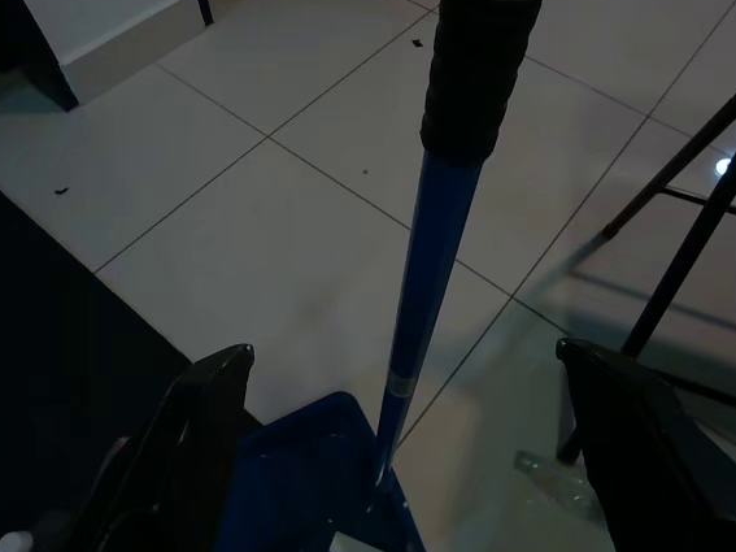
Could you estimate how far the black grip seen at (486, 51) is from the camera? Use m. 0.063 meters
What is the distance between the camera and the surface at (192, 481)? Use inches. 3.0 inches
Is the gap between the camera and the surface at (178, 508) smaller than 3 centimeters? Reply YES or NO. NO
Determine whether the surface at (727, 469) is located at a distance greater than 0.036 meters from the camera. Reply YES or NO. YES
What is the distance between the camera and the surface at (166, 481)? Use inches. 2.7 inches
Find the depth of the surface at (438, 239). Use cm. 9.6 centimeters
